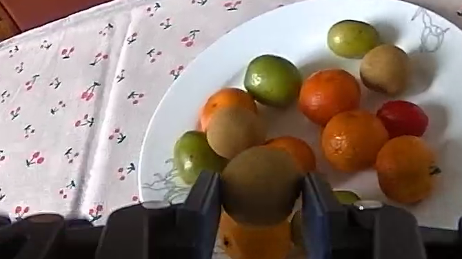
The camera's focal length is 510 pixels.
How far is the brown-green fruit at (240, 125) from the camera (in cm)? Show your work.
Physical size ~ 3.0 cm
Opposite edges: (207, 142), (259, 117)
Size in pixels = sqrt((259 - 207)**2 + (142 - 117)**2) = 58 px
Distance = focal length * physical size / size in pixels = 510 * 3.0 / 58 = 26.4 cm
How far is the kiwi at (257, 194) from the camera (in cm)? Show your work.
Physical size ~ 2.3 cm
Opposite edges: (252, 225), (266, 146)
Size in pixels = sqrt((266 - 252)**2 + (225 - 146)**2) = 80 px
Distance = focal length * physical size / size in pixels = 510 * 2.3 / 80 = 14.7 cm
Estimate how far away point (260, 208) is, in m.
0.14
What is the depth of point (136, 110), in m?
0.35
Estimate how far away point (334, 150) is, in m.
0.25
